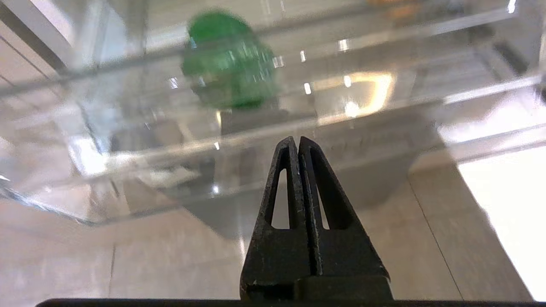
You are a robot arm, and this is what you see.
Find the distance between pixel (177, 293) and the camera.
Approximately 1.025 m
